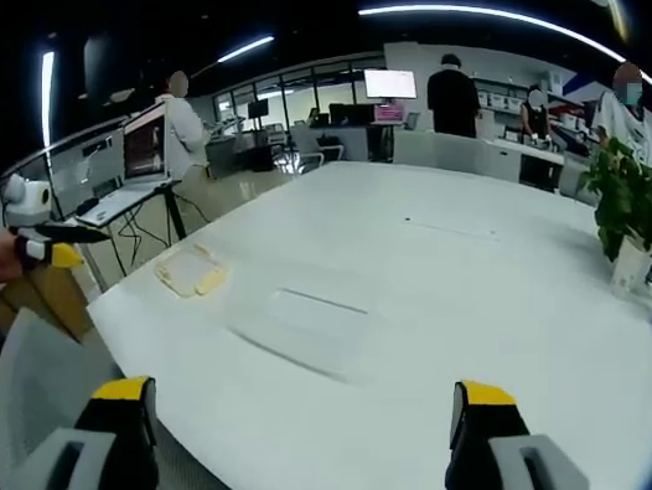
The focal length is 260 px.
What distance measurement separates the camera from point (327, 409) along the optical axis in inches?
8.84

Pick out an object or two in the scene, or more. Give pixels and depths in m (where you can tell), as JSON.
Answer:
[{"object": "white bench", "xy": [435, 299], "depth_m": 0.354}, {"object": "clear container", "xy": [306, 319]}, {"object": "potted plant", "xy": [637, 220]}, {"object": "yellow-latched container lid", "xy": [191, 272], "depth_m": 0.470}]

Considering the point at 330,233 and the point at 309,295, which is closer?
the point at 309,295

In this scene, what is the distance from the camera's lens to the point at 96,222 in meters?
0.463

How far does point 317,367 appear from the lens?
273mm

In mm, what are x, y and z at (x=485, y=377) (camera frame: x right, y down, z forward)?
(184, 145, 227)

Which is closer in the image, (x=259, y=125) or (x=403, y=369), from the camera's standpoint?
(x=403, y=369)

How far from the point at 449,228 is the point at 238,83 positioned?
6.536 m

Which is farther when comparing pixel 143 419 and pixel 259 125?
pixel 259 125

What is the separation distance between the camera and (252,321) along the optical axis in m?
0.346

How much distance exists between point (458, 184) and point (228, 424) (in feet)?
3.132

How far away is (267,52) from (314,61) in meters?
1.120

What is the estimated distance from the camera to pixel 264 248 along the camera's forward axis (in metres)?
0.533

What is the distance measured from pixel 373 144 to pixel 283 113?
262.2 centimetres

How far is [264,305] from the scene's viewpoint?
37.4 centimetres

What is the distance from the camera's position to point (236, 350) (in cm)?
29.9

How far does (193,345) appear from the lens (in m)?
0.307

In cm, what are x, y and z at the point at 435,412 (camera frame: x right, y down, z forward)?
(11.5, 16.4, 20.6)
